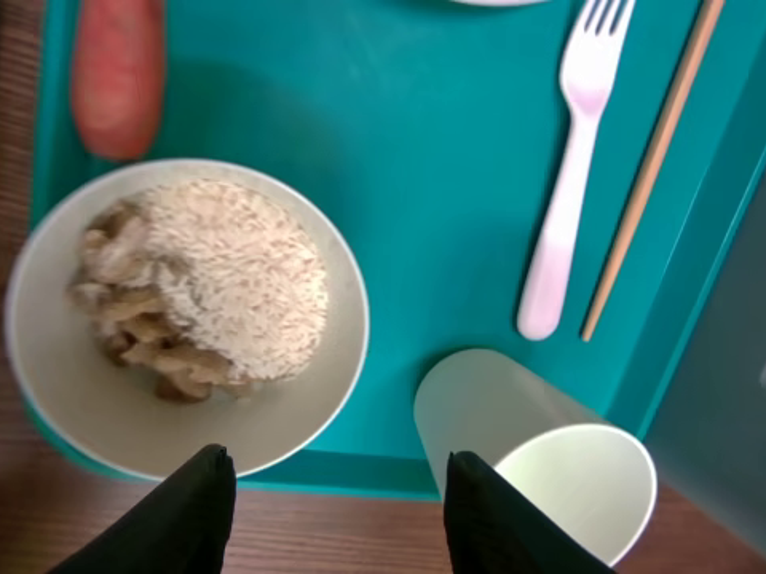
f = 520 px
Prompt: Robot, how far up or down in your own frame do you need to shift to line up with the carrot @ (118, 72)? Roughly is fine.
Response: Up by 62 millimeters

Prompt: In this image, how far are the gripper's fingertips from the fork @ (589, 62)? Roughly is fine.
Response: 202 millimeters

Prompt: How far do the fingertips need to slide left or right to match up with the carrot @ (118, 72)? Roughly is fine.
Response: Left by 70 millimeters

Prompt: Which vertical way does the arm shift, in its camera's picture, to aim straight at the teal tray @ (383, 101)?
Response: Up

Prompt: After a 54 millimeters push forward along its pointing axis, is the end effector still shy of the carrot @ (118, 72)?
Response: Yes

